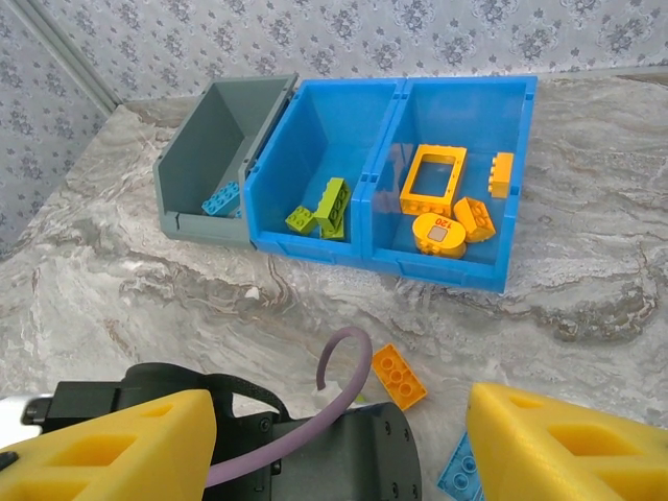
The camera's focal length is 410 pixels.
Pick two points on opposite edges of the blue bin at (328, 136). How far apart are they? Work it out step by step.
Actual span ≈ 24.7 cm
Edge pixels: (296, 257), (336, 81)
Span in the image = sqrt((336 - 296)^2 + (257 - 81)^2) = 180 px
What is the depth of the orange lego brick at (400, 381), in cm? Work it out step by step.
Actual span ≈ 6.3 cm
Edge pixels: (378, 350), (415, 402)
Span in the image = sqrt((415 - 378)^2 + (402 - 350)^2) = 64 px
Distance from the camera = focal length * actual span / span in the image = 410 * 6.3 / 64 = 40.4 cm
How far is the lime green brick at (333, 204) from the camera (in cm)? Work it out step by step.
Actual span ≈ 7.0 cm
Edge pixels: (323, 229), (344, 180)
Span in the image = sqrt((344 - 323)^2 + (229 - 180)^2) = 53 px
Distance from the camera = focal length * actual span / span in the image = 410 * 7.0 / 53 = 54.2 cm
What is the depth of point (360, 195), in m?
0.431
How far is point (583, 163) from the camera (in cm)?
51.4
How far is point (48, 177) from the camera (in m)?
0.844
